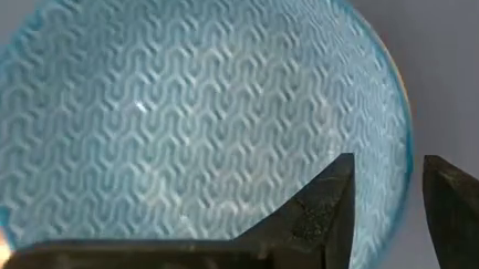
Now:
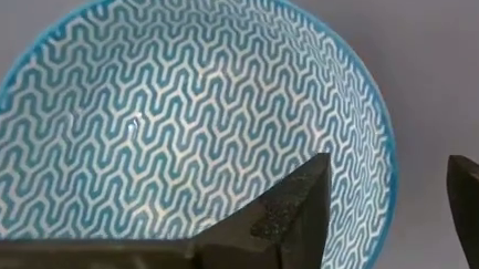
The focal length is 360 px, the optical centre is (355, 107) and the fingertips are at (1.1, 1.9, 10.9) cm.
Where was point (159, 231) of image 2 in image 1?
[179, 218]
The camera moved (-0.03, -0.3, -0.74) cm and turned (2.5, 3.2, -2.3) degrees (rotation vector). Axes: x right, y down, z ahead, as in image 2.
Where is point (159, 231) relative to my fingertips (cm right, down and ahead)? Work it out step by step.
Same point in image 1: (179, 218)
Lens distortion: small
Without the rotation = (179, 218) rotated by (-2.5, -3.2, 2.3) degrees = (146, 231)
Shift in x = 146 - 159 = -13 px
Pixels from centre = 146 - 355 = -209 px
Depth = (focal length · move right - pixels from centre · move ahead) / shift = (360 · (-0.03) - (-209) · (-0.74)) / (-13) = (-10.8 - 154.66) / (-13) = -165.46 / (-13) = 12.7 cm
Right of the camera = (x - centre x) · depth / focal length = (159 - 355) · 12.7 / 360 = -6.9 cm
Down from the camera = (y - centre y) · depth / focal length = (231 - 107) · 12.7 / 360 = 4.4 cm
From the fingertips = (right, down, depth) - fingertips = (-6.9, 4.4, 12.7) - (1.1, 1.9, 10.9) = (-8.0, 2.5, 1.8) cm
Between the fingers? no
